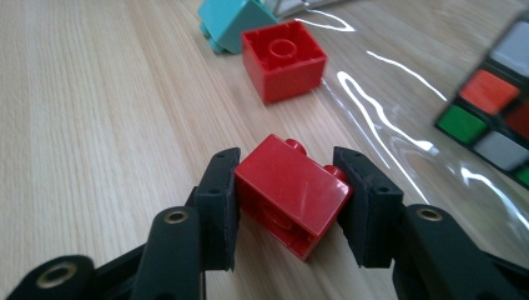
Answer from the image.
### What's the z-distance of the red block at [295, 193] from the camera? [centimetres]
Roughly 7.1 cm.

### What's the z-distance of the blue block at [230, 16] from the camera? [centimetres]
Roughly 13.9 cm.

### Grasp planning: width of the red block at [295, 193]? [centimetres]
My estimate is 2.9 cm.

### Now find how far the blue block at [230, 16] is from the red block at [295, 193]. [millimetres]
The distance is about 107 mm.

